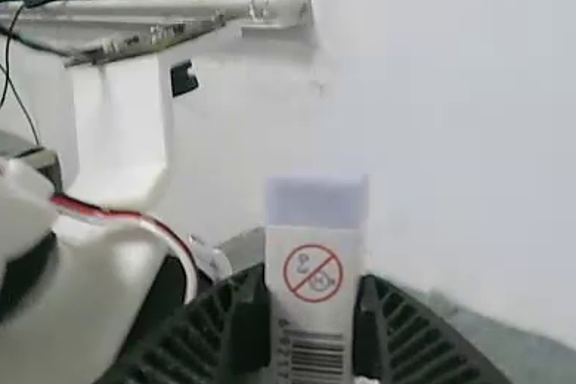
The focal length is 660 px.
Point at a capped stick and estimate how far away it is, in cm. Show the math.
Pixel: (312, 364)
Edges: (271, 339), (352, 345)
Apparent span = √((352 − 271)² + (345 − 339)²) = 81 px
Physical span ≈ 1.5 cm
Depth = focal length × physical span ÷ apparent span = 660 × 1.5 ÷ 81 = 12.2 cm
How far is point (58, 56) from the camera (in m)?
0.962
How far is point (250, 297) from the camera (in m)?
0.113
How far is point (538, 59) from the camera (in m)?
0.461
